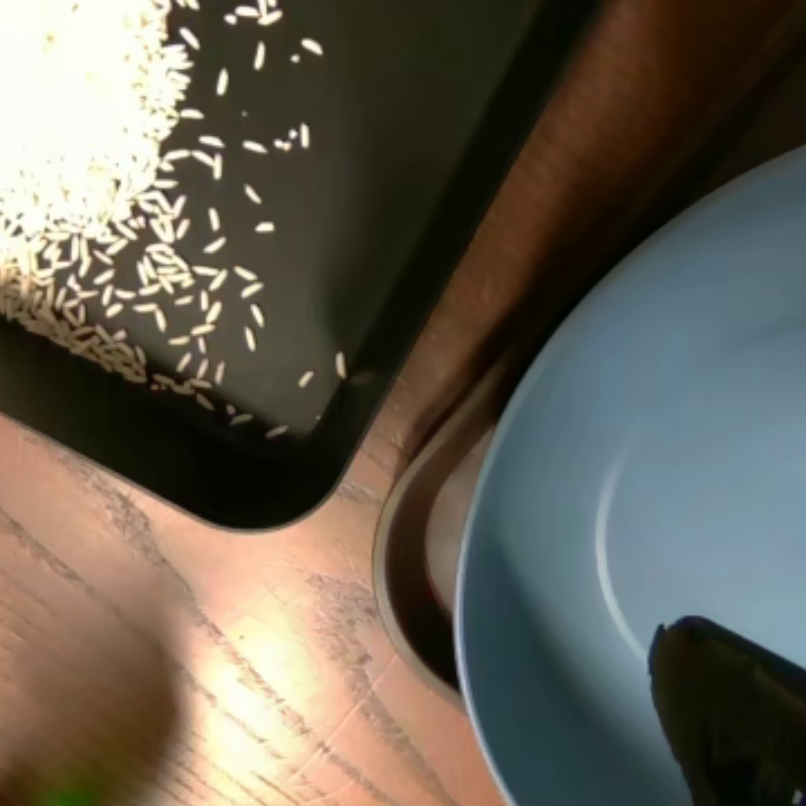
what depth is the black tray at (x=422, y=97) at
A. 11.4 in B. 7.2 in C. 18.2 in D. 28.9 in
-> B
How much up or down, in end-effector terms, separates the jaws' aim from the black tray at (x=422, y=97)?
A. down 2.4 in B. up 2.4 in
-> B
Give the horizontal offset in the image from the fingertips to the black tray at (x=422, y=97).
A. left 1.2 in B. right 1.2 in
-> B
